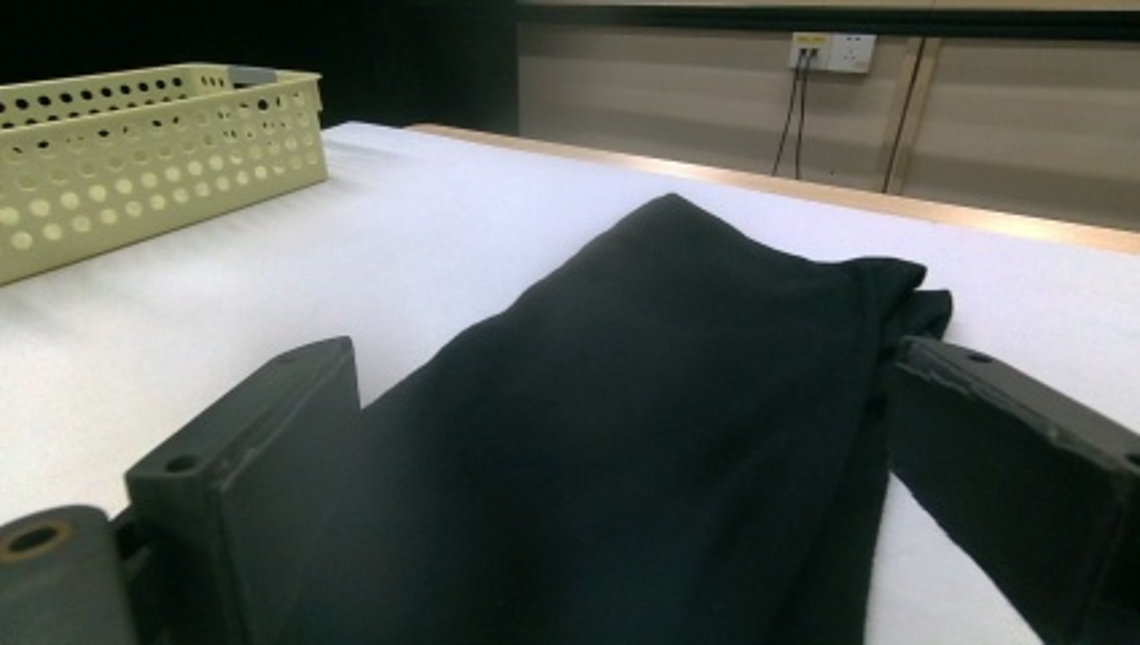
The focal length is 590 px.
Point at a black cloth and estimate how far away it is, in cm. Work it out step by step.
Position in the image: (622, 458)
Edge pixels: (387, 393), (878, 524)
Size in the image = sqrt((878 - 387)^2 + (524 - 393)^2) = 508 px
True size ≈ 17.9 cm
Depth = focal length * true size / size in the image = 590 * 17.9 / 508 = 20.8 cm
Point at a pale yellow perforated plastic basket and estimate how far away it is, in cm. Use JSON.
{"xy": [143, 149], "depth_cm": 37.7}
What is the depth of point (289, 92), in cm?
44.1
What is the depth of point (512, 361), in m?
0.24
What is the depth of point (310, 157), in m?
0.48
